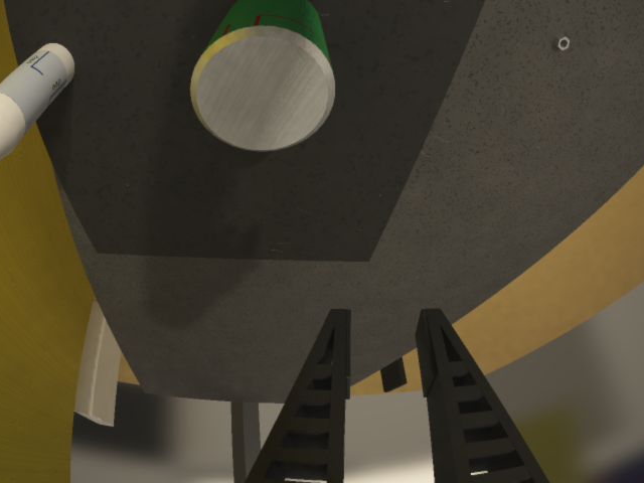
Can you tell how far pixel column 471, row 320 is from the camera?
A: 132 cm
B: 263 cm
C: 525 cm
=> B
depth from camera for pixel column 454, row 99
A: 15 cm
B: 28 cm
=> B
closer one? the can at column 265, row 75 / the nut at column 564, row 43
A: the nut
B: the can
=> B
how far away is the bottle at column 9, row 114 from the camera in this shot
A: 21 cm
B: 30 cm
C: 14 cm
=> C
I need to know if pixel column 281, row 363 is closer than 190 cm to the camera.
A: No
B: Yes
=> B
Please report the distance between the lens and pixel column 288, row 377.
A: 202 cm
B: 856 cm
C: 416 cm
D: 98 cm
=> D
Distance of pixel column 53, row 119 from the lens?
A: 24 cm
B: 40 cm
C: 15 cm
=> A
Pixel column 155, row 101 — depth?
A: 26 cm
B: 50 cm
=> A
